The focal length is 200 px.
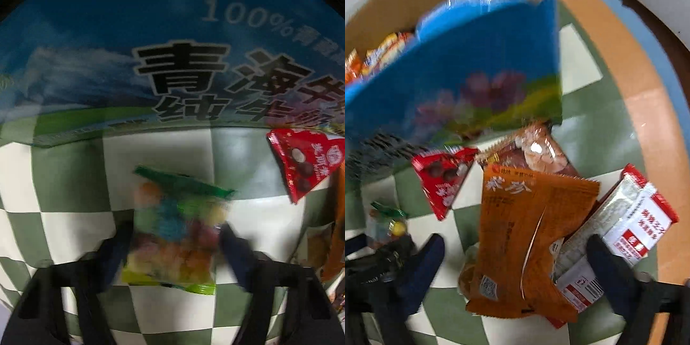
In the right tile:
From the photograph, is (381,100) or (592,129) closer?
(381,100)

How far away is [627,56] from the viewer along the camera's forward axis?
0.435 feet

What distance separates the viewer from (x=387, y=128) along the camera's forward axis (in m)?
0.09

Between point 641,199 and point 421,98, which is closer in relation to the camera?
point 421,98

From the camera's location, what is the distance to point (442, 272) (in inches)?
6.27

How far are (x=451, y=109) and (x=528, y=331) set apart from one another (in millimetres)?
183

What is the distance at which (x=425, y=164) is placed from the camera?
0.435ft

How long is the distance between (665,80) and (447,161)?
20.1 centimetres

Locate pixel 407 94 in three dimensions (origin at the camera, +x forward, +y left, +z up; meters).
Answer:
(0.069, 0.047, 0.034)

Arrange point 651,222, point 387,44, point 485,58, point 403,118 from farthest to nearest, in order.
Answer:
point 387,44, point 651,222, point 403,118, point 485,58

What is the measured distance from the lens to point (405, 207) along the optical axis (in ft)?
0.58

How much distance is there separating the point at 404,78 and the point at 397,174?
0.512 ft

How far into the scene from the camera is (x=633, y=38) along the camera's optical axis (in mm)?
132

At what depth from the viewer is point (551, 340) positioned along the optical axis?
12.5 cm

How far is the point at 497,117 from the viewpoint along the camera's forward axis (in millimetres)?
116

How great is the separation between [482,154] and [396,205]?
120 mm

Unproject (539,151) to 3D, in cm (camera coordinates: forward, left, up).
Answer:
(13.7, -1.6, 1.5)

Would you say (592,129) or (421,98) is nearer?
(421,98)

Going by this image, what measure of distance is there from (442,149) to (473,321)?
16.2cm

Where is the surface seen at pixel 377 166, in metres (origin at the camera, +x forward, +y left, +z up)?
(0.149, 0.130, 0.007)

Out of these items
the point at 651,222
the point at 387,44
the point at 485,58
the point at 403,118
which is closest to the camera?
the point at 485,58

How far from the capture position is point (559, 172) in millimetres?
135

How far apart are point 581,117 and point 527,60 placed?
0.09m
